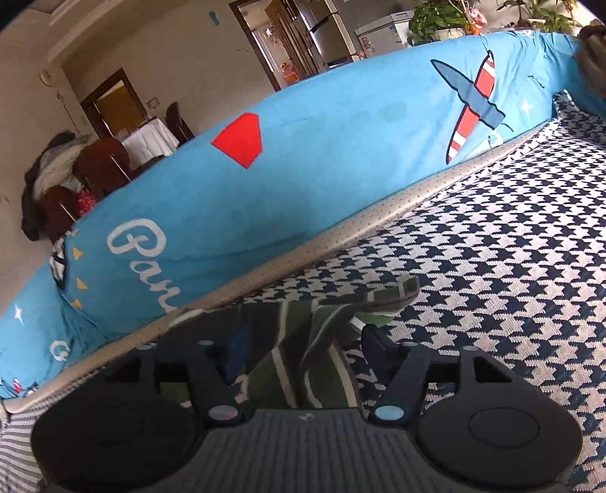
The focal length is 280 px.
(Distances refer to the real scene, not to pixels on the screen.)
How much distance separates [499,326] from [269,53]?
449.5 cm

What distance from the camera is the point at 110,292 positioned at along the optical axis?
326 mm

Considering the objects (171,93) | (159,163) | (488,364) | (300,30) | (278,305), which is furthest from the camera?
(171,93)

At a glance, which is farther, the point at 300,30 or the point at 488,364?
the point at 300,30

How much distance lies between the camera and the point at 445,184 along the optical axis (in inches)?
11.62

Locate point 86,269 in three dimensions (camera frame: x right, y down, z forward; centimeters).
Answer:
(-31.0, 0.8, 31.3)

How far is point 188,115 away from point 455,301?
4139mm

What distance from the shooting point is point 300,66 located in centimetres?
350.5

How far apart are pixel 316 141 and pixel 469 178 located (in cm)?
19.1

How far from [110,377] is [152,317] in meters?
0.322

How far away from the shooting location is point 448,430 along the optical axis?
0.154 ft

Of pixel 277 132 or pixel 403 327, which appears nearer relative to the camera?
pixel 403 327

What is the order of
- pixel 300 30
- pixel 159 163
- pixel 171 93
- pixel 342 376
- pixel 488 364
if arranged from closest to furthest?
pixel 488 364 < pixel 342 376 < pixel 159 163 < pixel 300 30 < pixel 171 93

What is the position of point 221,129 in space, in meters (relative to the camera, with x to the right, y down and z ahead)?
(-0.099, -0.157, 0.296)

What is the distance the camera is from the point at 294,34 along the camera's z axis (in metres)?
3.120

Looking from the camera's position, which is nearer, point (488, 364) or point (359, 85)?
point (488, 364)

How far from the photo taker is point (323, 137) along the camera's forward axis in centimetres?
29.7

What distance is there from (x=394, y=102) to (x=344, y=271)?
21.3 cm

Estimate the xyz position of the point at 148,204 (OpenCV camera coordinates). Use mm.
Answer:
(-191, -72, 301)

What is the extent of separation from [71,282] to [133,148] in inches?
61.93

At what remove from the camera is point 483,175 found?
0.284 metres

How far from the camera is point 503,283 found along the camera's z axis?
7.28 inches

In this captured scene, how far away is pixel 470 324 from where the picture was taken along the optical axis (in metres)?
0.178
